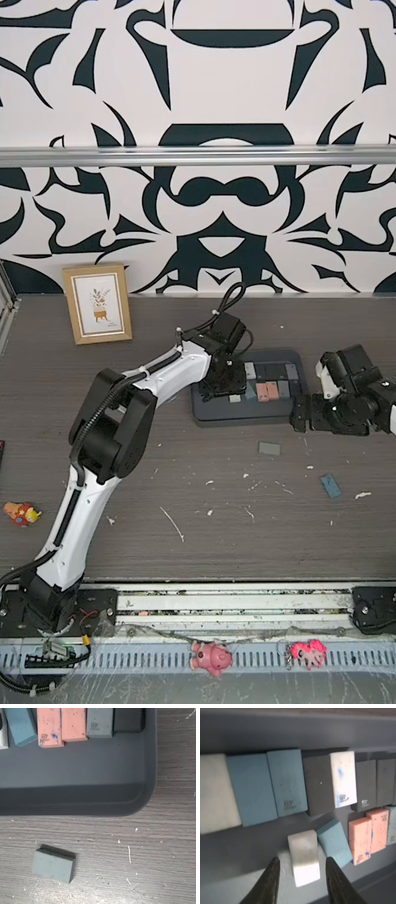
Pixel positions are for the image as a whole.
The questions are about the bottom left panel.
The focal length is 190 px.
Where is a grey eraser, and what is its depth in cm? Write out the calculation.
Position in the image: (54, 864)
Edge pixels: (33, 860), (72, 871)
Size in pixels = sqrt((72 - 33)**2 + (871 - 860)**2) = 41 px
Physical size ~ 4.6 cm
Depth = focal length * physical size / size in pixels = 190 * 4.6 / 41 = 21.3 cm
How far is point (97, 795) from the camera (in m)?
0.197
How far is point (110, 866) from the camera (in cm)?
20.1
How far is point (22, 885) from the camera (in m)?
0.228
